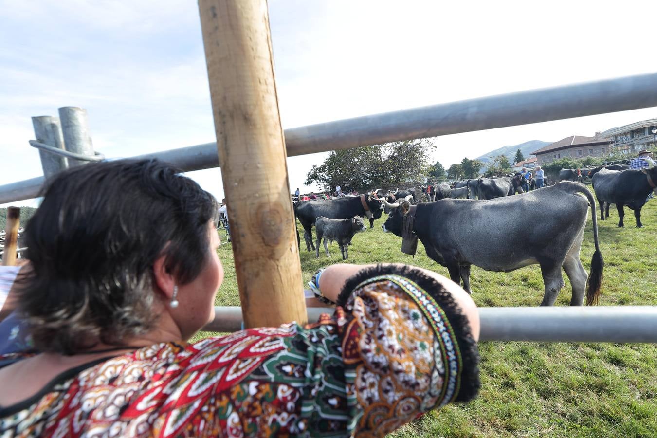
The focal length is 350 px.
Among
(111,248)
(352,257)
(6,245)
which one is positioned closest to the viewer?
(111,248)

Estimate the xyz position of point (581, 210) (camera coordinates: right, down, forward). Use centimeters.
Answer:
(321, -11, 442)

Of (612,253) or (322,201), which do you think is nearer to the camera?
(612,253)

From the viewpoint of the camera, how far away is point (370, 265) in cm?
99

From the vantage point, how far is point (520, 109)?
3.04ft

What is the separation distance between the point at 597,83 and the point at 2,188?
2104mm

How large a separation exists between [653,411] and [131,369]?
3944mm

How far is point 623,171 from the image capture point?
11.2 m

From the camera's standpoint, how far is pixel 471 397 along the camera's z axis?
2.46 ft

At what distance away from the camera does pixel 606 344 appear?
403cm

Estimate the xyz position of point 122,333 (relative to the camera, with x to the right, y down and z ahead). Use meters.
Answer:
(-0.46, 0.26, 0.78)

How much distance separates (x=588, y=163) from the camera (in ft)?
142

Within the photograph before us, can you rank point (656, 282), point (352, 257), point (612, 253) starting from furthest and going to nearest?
point (352, 257)
point (612, 253)
point (656, 282)

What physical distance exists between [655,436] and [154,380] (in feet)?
11.9

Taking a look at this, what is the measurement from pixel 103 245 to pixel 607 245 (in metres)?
10.5

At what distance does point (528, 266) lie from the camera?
23.3 ft

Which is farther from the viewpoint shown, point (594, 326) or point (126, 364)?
point (594, 326)

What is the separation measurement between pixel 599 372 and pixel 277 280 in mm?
4011

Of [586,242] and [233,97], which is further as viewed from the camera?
[586,242]

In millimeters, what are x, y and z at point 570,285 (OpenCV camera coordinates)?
(4095, 1126, 5898)

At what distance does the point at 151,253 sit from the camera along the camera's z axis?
31.0 inches

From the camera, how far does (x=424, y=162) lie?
32750 mm

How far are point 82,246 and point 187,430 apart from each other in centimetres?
43
